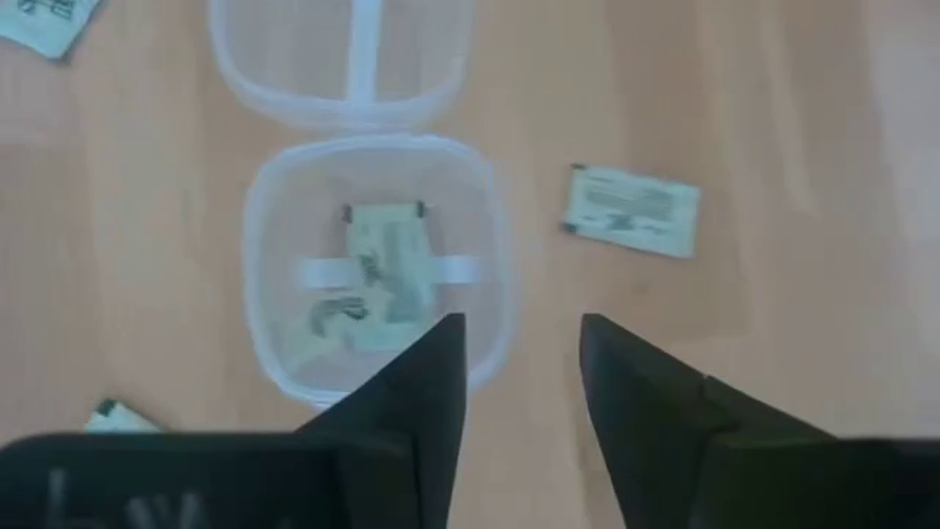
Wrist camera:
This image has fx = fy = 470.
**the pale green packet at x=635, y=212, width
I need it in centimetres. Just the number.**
3.5

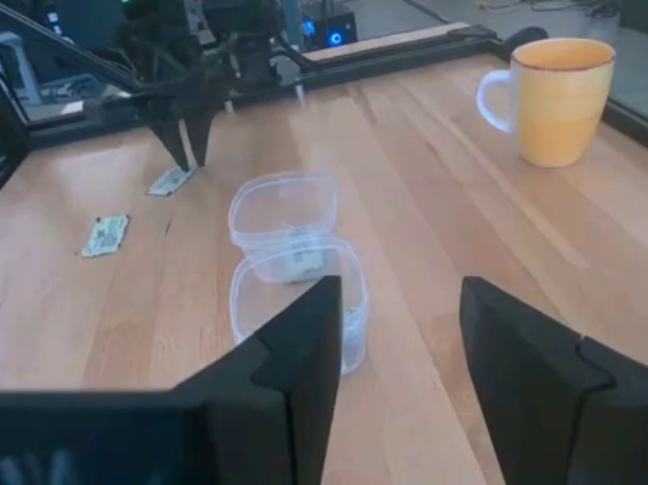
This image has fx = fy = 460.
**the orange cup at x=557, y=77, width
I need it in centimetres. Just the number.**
11.5

